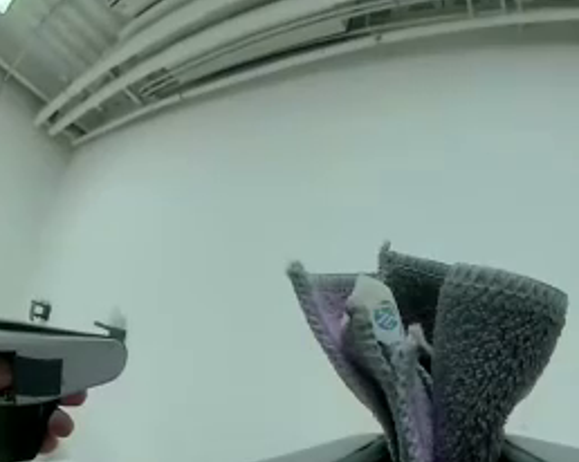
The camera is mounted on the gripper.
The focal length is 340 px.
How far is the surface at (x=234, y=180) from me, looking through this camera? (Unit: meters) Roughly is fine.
about 1.66m
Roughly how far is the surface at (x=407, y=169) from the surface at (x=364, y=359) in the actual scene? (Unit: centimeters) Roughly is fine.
about 115cm
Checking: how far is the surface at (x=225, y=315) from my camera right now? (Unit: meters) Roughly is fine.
about 1.33m
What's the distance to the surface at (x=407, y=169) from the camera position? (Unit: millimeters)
about 1143mm
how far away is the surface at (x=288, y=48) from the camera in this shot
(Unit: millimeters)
about 1811mm
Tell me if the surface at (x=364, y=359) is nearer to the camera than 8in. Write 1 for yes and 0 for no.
1
